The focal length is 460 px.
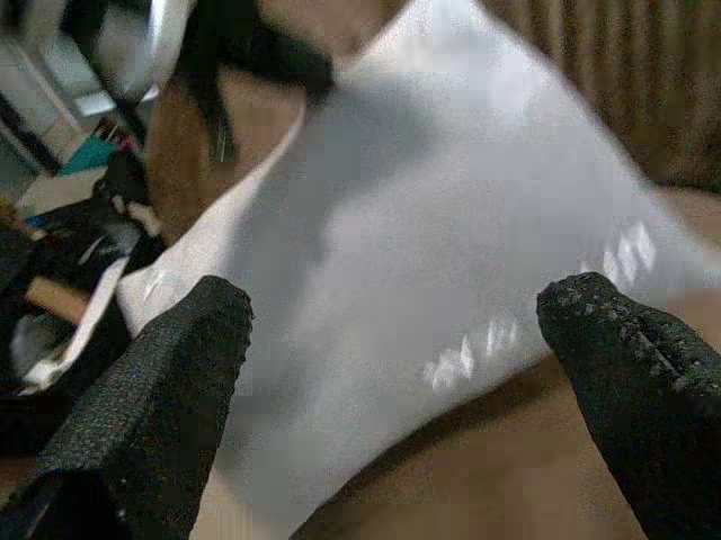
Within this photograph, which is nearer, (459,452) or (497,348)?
(497,348)

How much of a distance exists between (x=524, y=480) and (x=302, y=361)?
0.702 feet

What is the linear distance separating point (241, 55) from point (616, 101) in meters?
0.478

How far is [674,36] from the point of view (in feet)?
1.560

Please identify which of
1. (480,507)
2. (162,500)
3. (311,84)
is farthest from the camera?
(480,507)

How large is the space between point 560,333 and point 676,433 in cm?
3.3

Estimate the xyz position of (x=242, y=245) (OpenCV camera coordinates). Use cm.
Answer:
(-7.5, -1.4, 29.2)

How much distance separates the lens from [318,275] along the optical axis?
0.918 ft

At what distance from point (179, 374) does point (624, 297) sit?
7.8 centimetres

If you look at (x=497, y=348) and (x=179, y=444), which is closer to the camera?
(x=179, y=444)

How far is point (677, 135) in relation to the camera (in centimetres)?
52.7

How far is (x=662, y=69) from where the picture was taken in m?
0.492

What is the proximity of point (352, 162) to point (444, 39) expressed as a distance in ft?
0.318

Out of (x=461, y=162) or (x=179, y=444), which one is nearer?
(x=179, y=444)

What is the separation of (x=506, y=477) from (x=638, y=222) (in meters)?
0.227

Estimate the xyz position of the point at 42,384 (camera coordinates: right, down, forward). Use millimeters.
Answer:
(-755, 279, 1089)

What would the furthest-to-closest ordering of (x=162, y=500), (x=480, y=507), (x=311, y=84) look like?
(x=480, y=507)
(x=311, y=84)
(x=162, y=500)

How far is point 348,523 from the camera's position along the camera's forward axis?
39.0 centimetres

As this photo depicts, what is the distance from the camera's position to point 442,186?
0.265m

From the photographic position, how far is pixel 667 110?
0.514 meters

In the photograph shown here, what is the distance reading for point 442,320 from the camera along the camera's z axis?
0.272 meters

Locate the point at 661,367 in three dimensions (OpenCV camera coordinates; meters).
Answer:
(0.045, 0.015, 0.067)

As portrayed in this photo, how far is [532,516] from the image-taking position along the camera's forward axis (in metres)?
0.346
